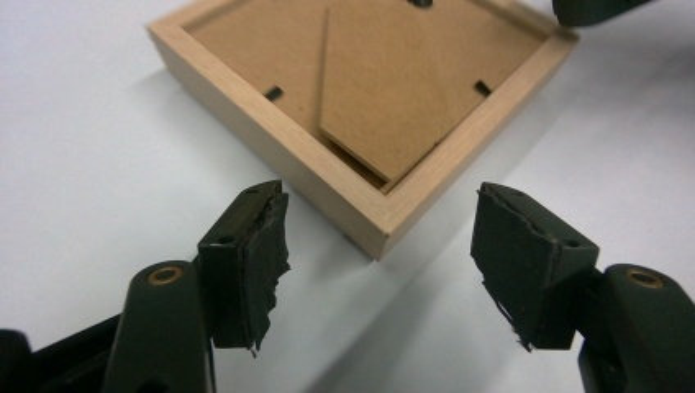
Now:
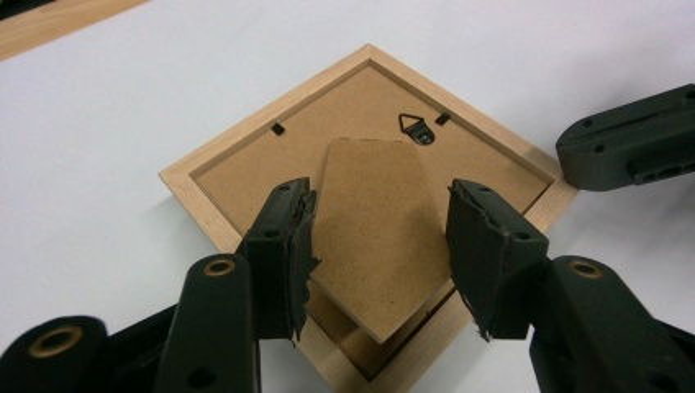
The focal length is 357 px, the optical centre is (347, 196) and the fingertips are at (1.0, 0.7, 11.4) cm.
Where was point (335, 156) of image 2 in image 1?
[335, 18]
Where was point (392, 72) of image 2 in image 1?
out of view
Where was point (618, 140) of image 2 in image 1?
out of view
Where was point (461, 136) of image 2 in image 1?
[458, 1]
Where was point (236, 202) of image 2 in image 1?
[234, 54]
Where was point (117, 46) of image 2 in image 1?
out of view
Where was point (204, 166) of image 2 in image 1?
[195, 21]
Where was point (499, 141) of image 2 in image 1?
[494, 4]
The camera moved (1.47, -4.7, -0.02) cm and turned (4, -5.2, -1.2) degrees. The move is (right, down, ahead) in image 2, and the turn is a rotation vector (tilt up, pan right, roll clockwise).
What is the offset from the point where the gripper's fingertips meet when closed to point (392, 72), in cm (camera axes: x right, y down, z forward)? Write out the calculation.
Match in image 1: out of view, so can't triangulate
Depth by eye ≈ 17.2 cm
Right of the camera = (x - centre x) * depth / focal length = (392 - 347) * 17.2 / 357 = 2.2 cm
Down from the camera = (y - centre y) * depth / focal length = (72 - 196) * 17.2 / 357 = -6.0 cm
Offset = (right, down, depth) - fingertips = (2.2, -6.0, 17.2) - (1.0, 0.7, 11.4) = (1.2, -6.7, 5.8) cm
Would the fingertips close on that exact spot? no
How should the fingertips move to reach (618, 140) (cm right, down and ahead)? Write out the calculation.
Match in image 1: out of view, so can't triangulate
Depth by eye ≈ 11.2 cm
Right of the camera = (x - centre x) * depth / focal length = (618 - 347) * 11.2 / 357 = 8.5 cm
Down from the camera = (y - centre y) * depth / focal length = (140 - 196) * 11.2 / 357 = -1.8 cm
Offset = (right, down, depth) - fingertips = (8.5, -1.8, 11.2) - (1.0, 0.7, 11.4) = (7.5, -2.5, -0.2) cm
Would the fingertips close on that exact spot? no
